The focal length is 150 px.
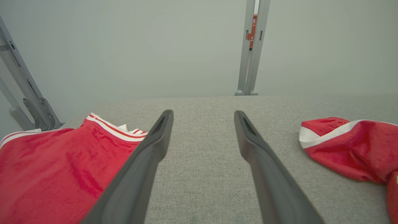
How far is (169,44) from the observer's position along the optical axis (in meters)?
0.626

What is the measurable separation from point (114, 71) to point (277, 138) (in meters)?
0.700

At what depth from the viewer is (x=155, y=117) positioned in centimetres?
33.2

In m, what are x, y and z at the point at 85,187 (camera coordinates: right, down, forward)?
(-0.141, 0.101, 0.184)

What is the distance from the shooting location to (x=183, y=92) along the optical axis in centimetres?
73.7

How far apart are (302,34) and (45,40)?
1053 millimetres

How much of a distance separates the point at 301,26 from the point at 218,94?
42.9 centimetres

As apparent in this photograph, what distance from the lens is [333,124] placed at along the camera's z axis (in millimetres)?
232

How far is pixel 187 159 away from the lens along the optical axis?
0.231m

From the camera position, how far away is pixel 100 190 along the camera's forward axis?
0.187 metres

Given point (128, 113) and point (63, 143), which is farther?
point (128, 113)

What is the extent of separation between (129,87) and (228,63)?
0.476m

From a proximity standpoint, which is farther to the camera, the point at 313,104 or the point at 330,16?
the point at 330,16

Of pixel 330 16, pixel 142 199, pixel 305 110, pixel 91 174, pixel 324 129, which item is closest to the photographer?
pixel 142 199

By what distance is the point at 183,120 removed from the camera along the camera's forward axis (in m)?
0.315

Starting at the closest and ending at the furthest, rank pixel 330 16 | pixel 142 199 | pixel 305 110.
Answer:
pixel 142 199 → pixel 305 110 → pixel 330 16

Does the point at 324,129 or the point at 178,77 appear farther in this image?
the point at 178,77

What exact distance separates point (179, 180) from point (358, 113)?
1.343 feet

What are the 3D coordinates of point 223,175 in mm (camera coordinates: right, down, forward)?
(33, 94, 208)

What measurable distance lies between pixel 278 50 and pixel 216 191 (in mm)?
634

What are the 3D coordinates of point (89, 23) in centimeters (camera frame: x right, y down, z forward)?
(-42.8, -32.7, 58.0)

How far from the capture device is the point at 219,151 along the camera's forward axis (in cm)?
24.3

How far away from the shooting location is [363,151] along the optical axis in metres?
0.188
